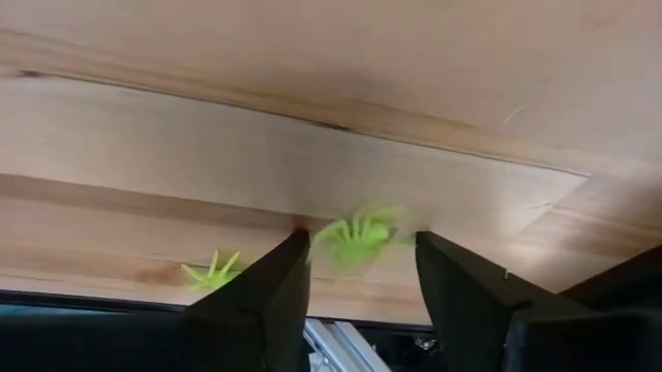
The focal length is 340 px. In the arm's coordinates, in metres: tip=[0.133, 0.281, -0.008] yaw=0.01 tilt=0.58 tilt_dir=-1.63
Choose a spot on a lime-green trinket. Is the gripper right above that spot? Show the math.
Lime-green trinket: at (364, 229)
Where the gripper would land: (370, 241)
Error right in the image: about -0.002 m
Error up in the image: about 0.007 m
Image right, in the arm's axes = (cos(yaw), sin(yaw)) = (cos(0.01), sin(0.01)) = (1.000, 0.010)
Image up, in the arm's axes = (-sin(yaw), cos(yaw)) = (-0.010, 1.000)
Move = error right * image right + error up * image up = -0.002 * (1.000, 0.010) + 0.007 * (-0.010, 1.000) = (-0.002, 0.007) m
Goal = tip + move = (0.133, 0.281) + (-0.002, 0.007) = (0.131, 0.288) m
Distance to move = sqrt((-0.002)^2 + 0.007^2) = 0.007 m
Lined up (within 0.02 m)? 0.007 < 0.02, so yes
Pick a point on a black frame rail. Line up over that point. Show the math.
Black frame rail: at (397, 339)
Where the gripper would land: (370, 241)
Error right in the image: about 0.024 m
Error up in the image: about -0.108 m
Image right, in the arm's axes = (cos(yaw), sin(yaw)) = (cos(0.01), sin(0.01)) = (1.000, 0.010)
Image up, in the arm's axes = (-sin(yaw), cos(yaw)) = (-0.010, 1.000)
Move = error right * image right + error up * image up = 0.024 * (1.000, 0.010) + (-0.108) * (-0.010, 1.000) = (0.025, -0.108) m
Goal = tip + move = (0.133, 0.281) + (0.025, -0.108) = (0.158, 0.173) m
Distance to move = sqrt(0.025^2 + (-0.108)^2) = 0.111 m
Lined up before the move (within 0.02 m)? 0.111 >= 0.02, so no
